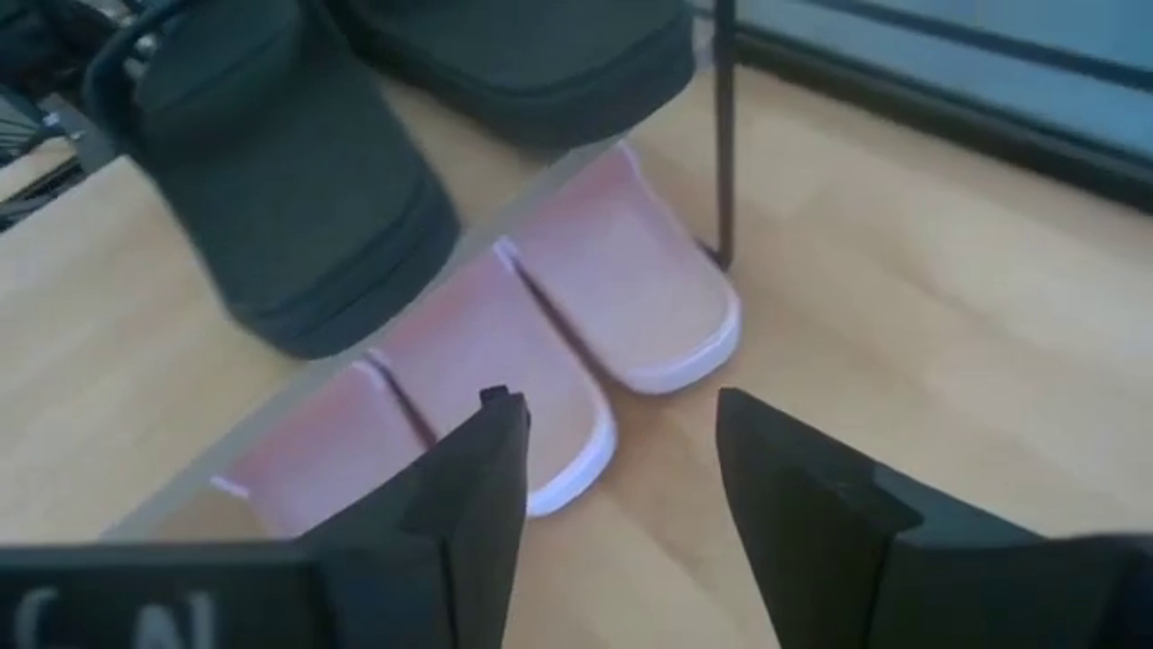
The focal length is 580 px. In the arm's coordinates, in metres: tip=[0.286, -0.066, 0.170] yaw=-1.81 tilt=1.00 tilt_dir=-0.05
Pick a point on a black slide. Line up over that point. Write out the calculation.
Black slide: pixel (289, 181)
Spot straight below the gripper: (715, 593)
Gap right in the picture ≈ -0.101 m
Gap up in the picture ≈ 0.091 m
Picture right, in the arm's axes = (cos(yaw), sin(yaw)) = (cos(-1.81), sin(-1.81)) = (-0.237, -0.972)
Picture up, in the arm's axes = (-sin(yaw), cos(yaw)) = (0.972, -0.237)
Move = gap right × picture right + gap up × picture up = -0.101 × (-0.237, -0.972) + 0.091 × (0.972, -0.237) = (0.112, 0.077) m
Target = tip + move = (0.286, -0.066) + (0.112, 0.077) = (0.398, 0.011) m
Length of the move = √(0.112² + 0.077²) = 0.136 m
Already lined up (within 0.02 m)? 0.136 ≥ 0.02, so no
